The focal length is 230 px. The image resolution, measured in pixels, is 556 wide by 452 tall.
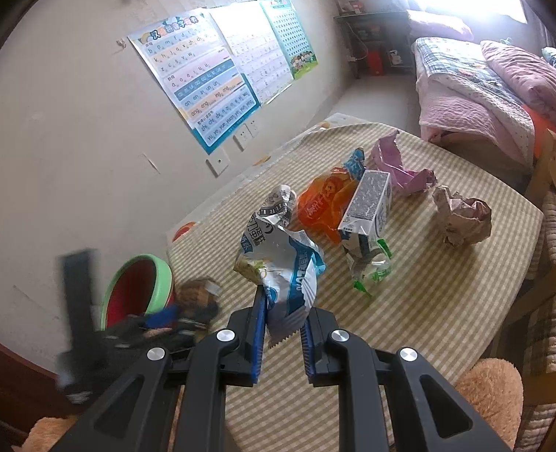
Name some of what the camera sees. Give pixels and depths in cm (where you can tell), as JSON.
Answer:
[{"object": "orange wrapper", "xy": [325, 207], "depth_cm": 30.4}, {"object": "clear green-printed wrapper", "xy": [373, 269]}, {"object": "bin", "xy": [137, 288], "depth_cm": 46.3}, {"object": "pink wrapper", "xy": [398, 166], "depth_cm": 30.4}, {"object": "milk carton", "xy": [369, 210], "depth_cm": 24.6}, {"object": "brown paper ball", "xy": [461, 218], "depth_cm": 18.1}]

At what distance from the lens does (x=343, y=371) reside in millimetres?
62

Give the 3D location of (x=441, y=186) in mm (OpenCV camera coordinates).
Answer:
(193, -49, 213)

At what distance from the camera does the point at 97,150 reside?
18.66 inches

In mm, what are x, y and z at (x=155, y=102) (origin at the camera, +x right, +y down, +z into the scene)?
(-408, -418, 588)

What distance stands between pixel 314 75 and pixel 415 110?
0.755m

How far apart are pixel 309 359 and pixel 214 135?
0.897 m

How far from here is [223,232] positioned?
15.92 inches

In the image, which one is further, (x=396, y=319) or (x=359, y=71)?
(x=359, y=71)

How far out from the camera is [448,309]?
0.600ft

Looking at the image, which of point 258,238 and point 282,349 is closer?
point 258,238

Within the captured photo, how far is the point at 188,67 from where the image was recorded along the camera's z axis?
0.638m

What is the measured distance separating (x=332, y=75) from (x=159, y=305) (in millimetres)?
1909

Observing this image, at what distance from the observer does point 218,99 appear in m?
0.789

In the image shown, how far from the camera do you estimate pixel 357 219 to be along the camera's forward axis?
24.4 cm

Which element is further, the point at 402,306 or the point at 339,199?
the point at 339,199

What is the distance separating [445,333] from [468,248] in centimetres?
11.4

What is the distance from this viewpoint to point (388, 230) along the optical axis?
0.277 m
